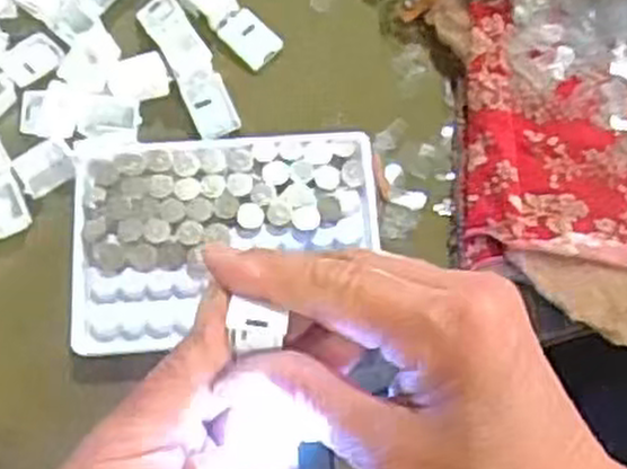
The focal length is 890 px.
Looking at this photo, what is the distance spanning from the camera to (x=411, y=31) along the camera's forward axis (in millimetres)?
427

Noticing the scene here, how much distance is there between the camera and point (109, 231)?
0.38 meters

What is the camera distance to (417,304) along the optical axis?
256 mm

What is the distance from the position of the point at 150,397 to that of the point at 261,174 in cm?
14.2

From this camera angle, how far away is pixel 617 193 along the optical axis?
384mm

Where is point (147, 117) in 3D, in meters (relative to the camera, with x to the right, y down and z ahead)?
(-0.076, -0.054, 0.410)

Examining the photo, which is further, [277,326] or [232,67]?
[232,67]

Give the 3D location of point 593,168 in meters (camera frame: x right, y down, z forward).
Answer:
(0.122, -0.029, 0.387)

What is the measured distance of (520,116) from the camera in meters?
0.39

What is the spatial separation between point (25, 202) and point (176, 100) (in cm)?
8.1

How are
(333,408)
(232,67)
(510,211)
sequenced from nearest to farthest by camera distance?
(333,408)
(510,211)
(232,67)

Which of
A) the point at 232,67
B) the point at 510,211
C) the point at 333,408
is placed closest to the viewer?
the point at 333,408

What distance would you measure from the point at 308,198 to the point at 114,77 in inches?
4.21

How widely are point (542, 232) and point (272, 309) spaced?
152mm

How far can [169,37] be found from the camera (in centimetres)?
40.8

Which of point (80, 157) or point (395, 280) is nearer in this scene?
point (395, 280)

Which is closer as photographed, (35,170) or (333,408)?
(333,408)

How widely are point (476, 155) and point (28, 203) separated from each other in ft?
0.66

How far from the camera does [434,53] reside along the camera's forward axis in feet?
1.39

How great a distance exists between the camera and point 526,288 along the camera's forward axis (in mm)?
370

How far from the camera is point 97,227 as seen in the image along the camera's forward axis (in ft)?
1.25

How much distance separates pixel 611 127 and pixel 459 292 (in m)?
0.17

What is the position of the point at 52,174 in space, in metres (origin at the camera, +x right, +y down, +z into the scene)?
(-0.119, -0.027, 0.407)
